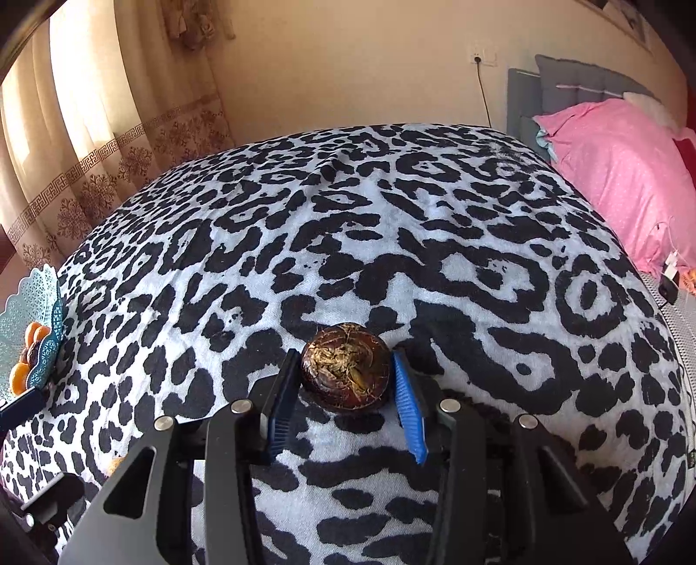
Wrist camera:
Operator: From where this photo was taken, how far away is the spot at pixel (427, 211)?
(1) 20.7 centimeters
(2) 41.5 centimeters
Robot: (1) 20.7 centimeters
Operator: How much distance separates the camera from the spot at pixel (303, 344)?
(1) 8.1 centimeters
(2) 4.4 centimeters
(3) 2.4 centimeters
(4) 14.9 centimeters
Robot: (4) 14.9 centimeters
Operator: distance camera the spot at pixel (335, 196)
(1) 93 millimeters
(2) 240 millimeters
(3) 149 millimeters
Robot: (2) 240 millimeters
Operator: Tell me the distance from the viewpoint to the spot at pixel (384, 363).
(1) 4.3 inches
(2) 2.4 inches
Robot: (1) 4.3 inches
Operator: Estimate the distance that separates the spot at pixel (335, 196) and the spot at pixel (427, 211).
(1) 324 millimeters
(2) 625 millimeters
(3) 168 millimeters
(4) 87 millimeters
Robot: (4) 87 millimeters
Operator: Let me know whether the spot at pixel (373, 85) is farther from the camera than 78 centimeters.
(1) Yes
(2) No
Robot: (1) Yes
